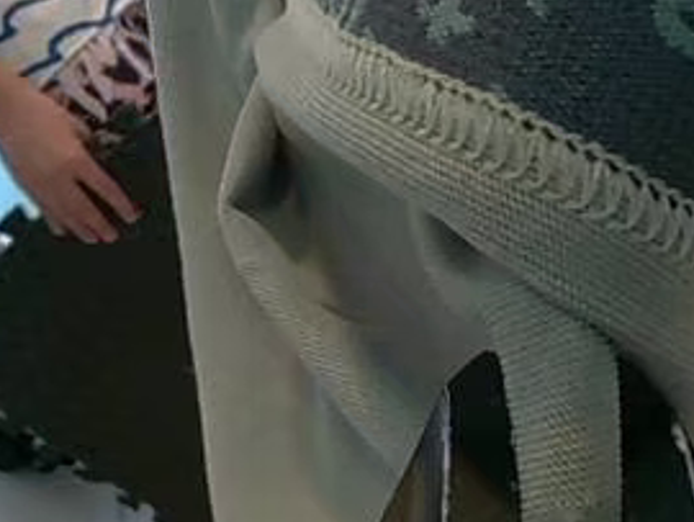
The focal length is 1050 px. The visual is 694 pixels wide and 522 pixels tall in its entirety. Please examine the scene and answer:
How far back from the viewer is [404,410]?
117 millimetres

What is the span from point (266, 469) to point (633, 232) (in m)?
0.068

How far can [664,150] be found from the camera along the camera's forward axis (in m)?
0.076

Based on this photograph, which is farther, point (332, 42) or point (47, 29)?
point (47, 29)

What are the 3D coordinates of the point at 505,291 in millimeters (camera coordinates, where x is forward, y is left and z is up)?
(83, -13, -2)

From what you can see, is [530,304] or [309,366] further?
[309,366]

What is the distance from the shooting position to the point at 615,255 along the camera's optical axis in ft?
0.253

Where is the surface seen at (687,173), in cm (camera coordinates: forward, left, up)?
(7.7, -2.6, 0.7)

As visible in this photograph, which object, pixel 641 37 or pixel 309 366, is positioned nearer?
pixel 641 37

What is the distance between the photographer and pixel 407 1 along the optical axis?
0.085 meters

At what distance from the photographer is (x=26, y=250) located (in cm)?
104.3

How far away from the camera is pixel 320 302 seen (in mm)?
122

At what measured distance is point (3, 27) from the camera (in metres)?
1.019

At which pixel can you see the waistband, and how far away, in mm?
(672,39), 74 mm

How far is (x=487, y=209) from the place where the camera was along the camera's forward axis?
0.079 metres

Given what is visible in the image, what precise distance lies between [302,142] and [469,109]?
3.9cm

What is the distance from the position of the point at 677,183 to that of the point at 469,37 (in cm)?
2.0
